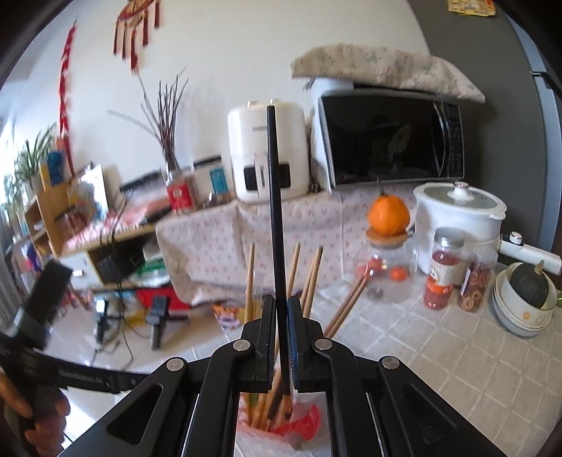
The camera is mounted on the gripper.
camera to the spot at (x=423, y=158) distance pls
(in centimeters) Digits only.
48.3
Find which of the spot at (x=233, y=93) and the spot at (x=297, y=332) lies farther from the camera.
spot at (x=233, y=93)
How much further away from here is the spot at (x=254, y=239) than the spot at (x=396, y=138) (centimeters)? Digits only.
17.7
